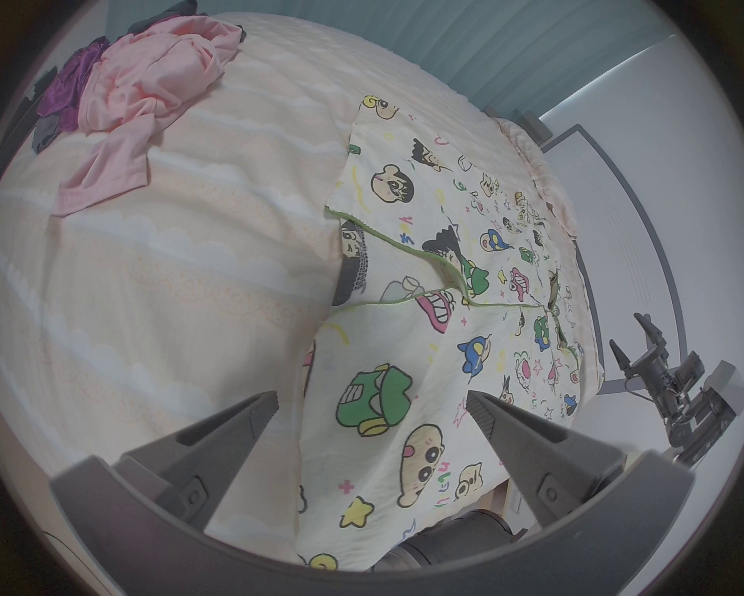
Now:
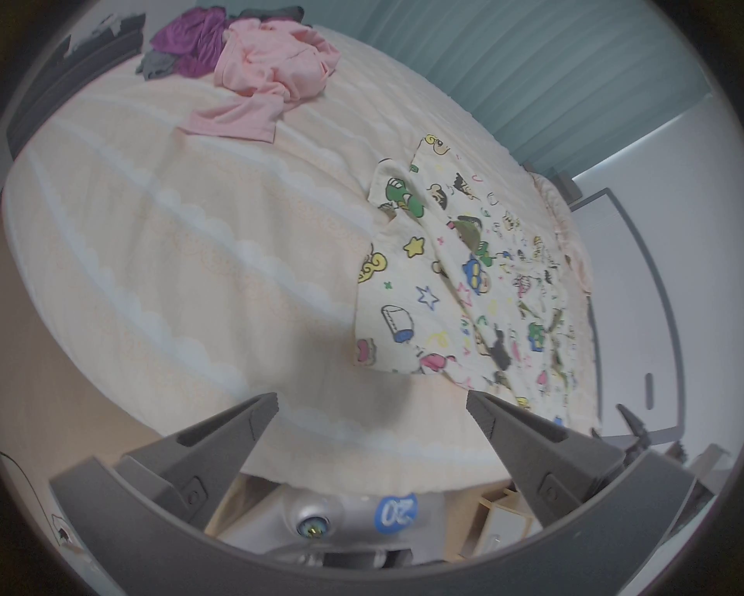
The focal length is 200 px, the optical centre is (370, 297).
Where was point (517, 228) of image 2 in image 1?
[498, 191]
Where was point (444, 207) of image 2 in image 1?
[410, 197]
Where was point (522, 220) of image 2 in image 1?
[500, 178]
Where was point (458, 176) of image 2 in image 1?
[416, 142]
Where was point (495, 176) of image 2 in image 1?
[459, 130]
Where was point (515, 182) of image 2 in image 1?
[482, 133]
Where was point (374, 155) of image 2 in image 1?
[293, 145]
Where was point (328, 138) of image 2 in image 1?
[221, 144]
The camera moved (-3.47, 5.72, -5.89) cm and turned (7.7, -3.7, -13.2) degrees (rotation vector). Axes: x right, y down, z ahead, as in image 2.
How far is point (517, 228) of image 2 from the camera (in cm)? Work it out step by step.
Same point in image 1: (498, 191)
Lens distortion: too large to triangulate
Depth by eye ≈ 35.9 cm
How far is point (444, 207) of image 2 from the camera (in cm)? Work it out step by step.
Same point in image 1: (410, 197)
Lens distortion: too large to triangulate
Depth by eye ≈ 22.4 cm
